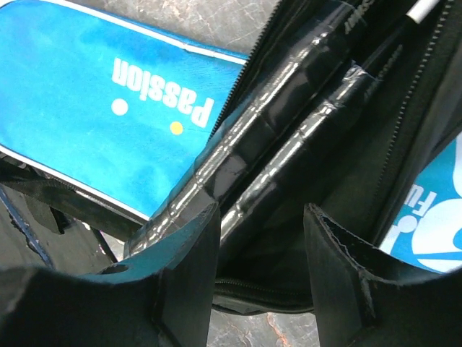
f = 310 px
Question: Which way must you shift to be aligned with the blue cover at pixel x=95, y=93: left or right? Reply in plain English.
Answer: Going by the photo, left.

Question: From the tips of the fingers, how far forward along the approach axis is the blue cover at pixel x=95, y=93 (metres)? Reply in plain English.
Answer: Approx. 0.082m.

